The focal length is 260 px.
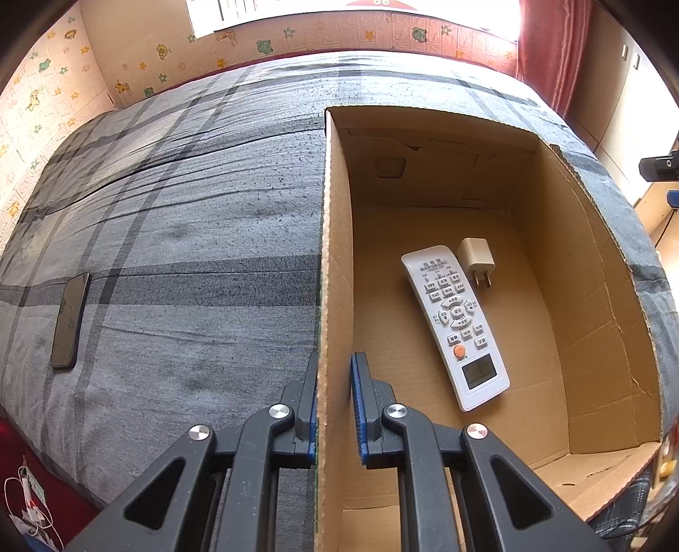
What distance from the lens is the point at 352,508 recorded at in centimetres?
13.8

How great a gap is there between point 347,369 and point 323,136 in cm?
35.4

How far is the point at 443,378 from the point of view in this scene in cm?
18.2

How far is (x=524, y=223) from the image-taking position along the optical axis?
0.226 m

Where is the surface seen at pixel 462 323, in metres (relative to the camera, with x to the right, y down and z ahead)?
(0.096, 0.023, 0.180)

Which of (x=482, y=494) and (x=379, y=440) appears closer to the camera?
(x=482, y=494)

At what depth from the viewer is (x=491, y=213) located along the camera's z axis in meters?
0.258

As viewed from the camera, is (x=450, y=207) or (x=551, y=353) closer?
(x=551, y=353)

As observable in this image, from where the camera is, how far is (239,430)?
73mm

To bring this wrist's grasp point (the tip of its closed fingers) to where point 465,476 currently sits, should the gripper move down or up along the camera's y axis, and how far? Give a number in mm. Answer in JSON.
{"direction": "down", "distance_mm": 20}

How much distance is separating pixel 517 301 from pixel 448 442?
200 millimetres

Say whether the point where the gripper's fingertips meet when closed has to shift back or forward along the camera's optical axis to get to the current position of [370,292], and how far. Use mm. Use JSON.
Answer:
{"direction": "forward", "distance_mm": 88}

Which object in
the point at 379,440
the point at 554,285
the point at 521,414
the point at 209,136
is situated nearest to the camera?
the point at 379,440

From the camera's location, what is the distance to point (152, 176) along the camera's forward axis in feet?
1.168

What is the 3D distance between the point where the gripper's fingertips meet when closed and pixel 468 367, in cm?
10.6

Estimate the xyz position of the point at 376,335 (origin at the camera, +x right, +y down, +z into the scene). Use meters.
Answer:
(0.032, 0.033, 0.201)

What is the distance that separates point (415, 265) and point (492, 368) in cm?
10.3

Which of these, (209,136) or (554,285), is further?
(209,136)

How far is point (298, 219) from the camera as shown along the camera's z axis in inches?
10.51

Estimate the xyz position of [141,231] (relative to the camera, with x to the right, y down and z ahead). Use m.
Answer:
(-0.274, -0.088, 0.288)

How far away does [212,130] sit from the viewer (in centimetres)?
40.7

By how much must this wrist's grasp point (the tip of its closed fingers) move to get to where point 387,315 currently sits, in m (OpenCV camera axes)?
(0.043, -0.017, 0.078)

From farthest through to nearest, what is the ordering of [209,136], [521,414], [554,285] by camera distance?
[209,136], [554,285], [521,414]

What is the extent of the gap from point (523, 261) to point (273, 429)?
0.280 metres

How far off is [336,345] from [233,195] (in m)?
0.277

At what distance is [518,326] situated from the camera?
0.195 metres

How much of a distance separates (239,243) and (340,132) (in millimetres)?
151
